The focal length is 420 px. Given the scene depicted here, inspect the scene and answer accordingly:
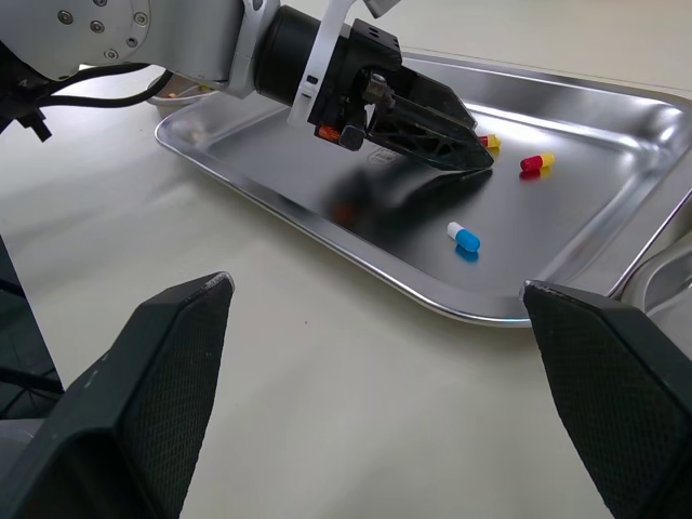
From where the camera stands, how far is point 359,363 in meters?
0.156

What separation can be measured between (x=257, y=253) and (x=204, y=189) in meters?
0.085

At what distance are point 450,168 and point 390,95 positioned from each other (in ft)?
0.182

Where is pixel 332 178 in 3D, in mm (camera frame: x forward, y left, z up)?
(257, 9, 50)

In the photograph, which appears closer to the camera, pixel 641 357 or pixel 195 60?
pixel 641 357

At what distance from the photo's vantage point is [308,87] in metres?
0.196

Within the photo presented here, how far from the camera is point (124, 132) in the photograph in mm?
361

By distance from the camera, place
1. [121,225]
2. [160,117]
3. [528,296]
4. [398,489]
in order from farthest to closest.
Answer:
1. [160,117]
2. [121,225]
3. [398,489]
4. [528,296]

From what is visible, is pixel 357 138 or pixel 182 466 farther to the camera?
pixel 357 138

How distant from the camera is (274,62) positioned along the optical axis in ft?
0.674

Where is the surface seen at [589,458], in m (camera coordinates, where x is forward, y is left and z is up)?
(0.076, -0.044, -0.036)

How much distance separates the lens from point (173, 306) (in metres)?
0.075

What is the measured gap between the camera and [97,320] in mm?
194

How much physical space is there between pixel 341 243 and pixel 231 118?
202 mm

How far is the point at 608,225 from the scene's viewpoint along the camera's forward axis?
0.188m

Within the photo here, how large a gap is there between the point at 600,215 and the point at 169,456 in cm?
20.4

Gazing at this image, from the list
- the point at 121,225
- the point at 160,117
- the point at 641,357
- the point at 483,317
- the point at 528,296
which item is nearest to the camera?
the point at 641,357

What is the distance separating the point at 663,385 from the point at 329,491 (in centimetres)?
9.6

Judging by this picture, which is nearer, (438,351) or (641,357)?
(641,357)

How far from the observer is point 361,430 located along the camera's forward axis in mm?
137

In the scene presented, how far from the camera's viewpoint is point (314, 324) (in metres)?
0.173

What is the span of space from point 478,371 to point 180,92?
1.269 feet

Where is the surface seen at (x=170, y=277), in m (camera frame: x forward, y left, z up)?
(0.210, 0.088, -0.008)
